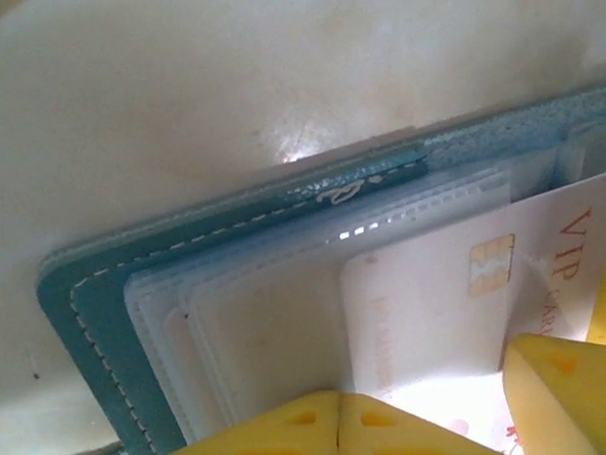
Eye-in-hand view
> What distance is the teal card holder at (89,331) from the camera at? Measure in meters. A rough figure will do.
Roughly 0.07 metres.
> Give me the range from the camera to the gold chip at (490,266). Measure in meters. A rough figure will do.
Roughly 0.09 metres.
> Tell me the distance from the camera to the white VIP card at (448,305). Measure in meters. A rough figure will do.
Roughly 0.09 metres.
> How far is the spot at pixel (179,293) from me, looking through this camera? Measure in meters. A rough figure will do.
Roughly 0.07 metres.
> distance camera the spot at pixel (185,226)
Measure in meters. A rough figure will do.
Roughly 0.07 metres.
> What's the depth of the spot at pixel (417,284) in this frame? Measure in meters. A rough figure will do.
Roughly 0.08 metres.
